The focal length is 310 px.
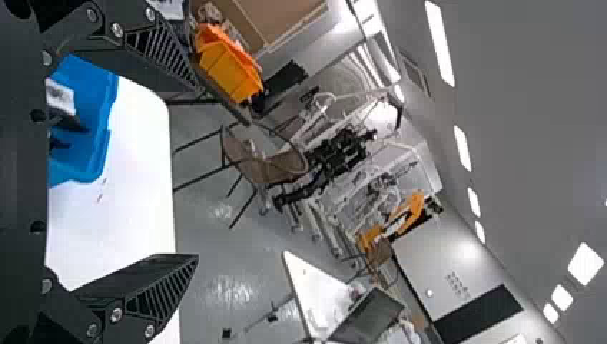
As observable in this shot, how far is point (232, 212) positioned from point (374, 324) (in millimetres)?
1707

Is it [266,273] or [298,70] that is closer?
[266,273]

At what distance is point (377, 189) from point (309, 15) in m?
2.416

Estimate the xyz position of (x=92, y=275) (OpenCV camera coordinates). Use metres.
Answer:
(-0.268, 0.131, 0.382)

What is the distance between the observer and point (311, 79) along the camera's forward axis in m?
5.466

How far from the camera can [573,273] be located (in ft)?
13.895

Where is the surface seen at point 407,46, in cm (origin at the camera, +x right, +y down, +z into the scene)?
(156.4, -195.3, 486.5)

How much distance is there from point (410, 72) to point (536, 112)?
2.491m

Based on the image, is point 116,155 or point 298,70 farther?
point 298,70

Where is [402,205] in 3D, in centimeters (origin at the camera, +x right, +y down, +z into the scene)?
(190.1, 69.8, 620.6)

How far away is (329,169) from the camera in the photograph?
3.420 meters

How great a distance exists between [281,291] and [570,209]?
11.145 ft

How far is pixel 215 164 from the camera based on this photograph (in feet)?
9.261

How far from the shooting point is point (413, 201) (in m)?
6.127

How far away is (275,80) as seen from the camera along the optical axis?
5.453 m

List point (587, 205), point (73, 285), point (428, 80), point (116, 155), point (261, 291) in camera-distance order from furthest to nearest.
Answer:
point (428, 80)
point (587, 205)
point (261, 291)
point (116, 155)
point (73, 285)

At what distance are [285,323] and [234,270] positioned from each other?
0.566m

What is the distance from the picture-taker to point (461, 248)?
24.115ft

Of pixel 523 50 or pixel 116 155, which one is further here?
pixel 523 50

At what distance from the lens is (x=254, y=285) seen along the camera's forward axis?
222.3 centimetres

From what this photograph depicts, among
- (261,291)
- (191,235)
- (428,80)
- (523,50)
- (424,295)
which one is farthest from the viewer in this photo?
(424,295)

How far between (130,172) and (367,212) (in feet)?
16.230

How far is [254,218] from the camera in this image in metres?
2.861
